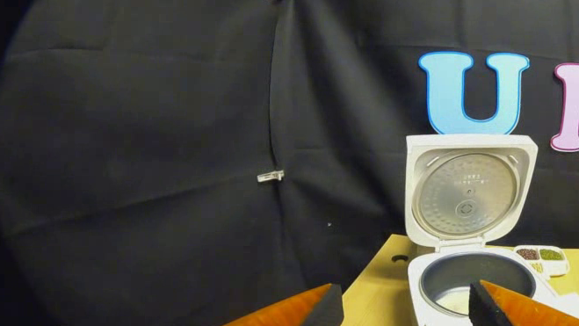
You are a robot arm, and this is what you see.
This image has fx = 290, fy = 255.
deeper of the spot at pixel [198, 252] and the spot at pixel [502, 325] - the spot at pixel [198, 252]
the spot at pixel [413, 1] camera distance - 68 cm
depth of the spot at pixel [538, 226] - 58 cm
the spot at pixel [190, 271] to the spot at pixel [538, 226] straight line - 106 cm
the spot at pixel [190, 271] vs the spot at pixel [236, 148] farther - the spot at pixel [236, 148]
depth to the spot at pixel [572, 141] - 48 cm
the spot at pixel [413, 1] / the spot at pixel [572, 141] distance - 70 cm
